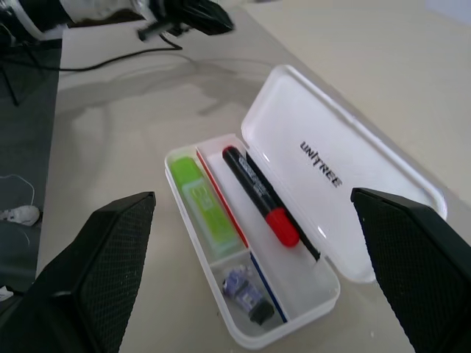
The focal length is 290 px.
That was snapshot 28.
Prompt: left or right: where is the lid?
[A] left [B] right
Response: [B]

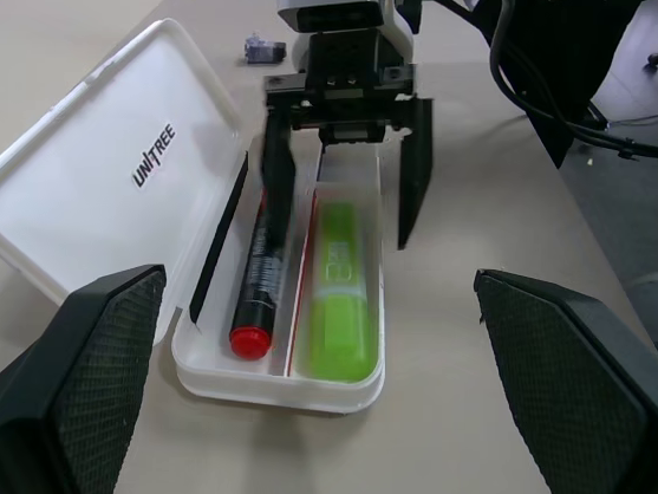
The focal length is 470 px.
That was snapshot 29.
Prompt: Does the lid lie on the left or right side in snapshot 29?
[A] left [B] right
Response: [A]

